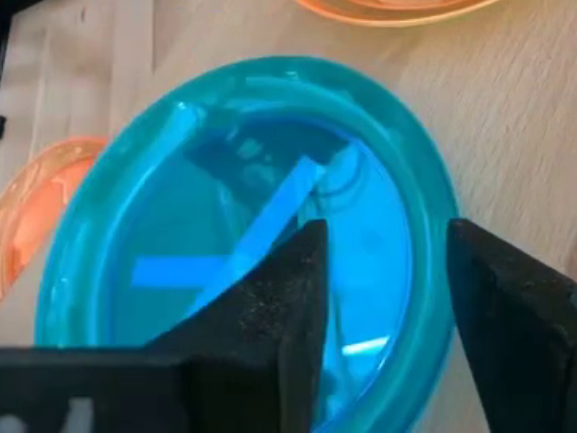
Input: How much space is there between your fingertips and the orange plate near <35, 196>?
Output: The orange plate near <35, 196> is 44.2 cm away.
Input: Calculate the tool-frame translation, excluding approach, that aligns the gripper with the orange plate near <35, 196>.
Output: Move 28.1 cm to the left and 14.1 cm down.
